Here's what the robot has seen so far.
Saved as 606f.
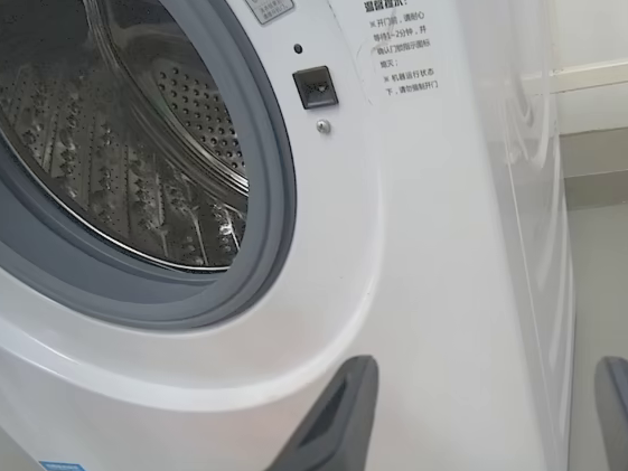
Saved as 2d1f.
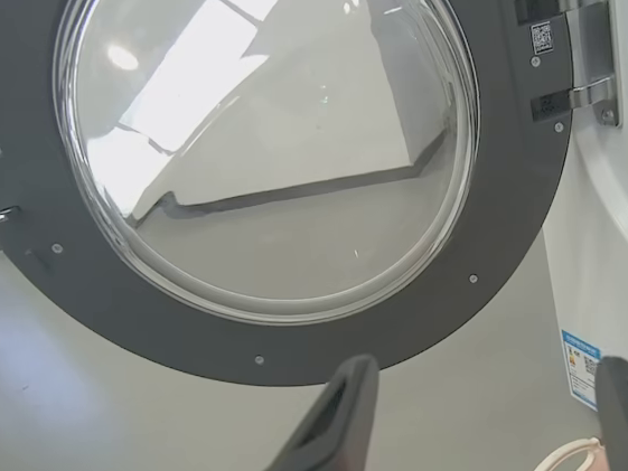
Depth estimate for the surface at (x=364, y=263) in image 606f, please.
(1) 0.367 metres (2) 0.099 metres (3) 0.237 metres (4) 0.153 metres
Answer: 1
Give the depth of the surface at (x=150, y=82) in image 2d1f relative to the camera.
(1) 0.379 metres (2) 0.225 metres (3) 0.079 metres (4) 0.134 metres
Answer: 1
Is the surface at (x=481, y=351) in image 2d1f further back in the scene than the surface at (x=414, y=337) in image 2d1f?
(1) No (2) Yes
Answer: 2
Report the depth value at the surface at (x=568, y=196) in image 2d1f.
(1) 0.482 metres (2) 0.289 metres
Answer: 1
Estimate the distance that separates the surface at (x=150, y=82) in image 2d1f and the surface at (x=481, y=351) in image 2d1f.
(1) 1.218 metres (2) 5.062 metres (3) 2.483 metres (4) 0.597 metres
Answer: 4
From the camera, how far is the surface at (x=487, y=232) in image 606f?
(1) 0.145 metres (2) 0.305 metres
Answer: 2
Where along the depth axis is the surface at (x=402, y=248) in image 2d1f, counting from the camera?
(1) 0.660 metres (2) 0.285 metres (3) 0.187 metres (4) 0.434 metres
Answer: 4
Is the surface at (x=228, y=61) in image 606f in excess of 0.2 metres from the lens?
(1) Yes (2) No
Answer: 1
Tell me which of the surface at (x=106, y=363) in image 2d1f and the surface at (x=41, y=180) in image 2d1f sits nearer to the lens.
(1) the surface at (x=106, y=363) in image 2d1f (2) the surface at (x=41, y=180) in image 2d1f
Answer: 2
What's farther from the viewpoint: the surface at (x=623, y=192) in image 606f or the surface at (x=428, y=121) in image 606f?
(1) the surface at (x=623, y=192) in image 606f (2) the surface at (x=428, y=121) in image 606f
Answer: 1
